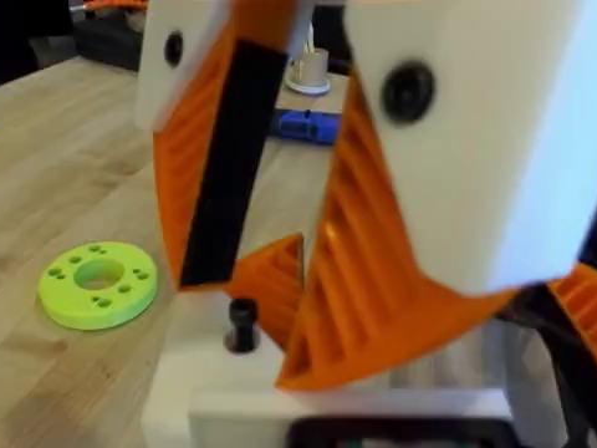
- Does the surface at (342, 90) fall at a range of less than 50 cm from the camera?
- no
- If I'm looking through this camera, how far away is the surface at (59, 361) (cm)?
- around 32.3 cm
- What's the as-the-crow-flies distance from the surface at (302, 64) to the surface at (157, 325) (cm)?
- around 57.0 cm
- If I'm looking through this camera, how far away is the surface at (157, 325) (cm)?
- around 35.8 cm
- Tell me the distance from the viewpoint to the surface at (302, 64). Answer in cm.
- around 78.7 cm
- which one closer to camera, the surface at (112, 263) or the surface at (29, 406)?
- the surface at (29, 406)
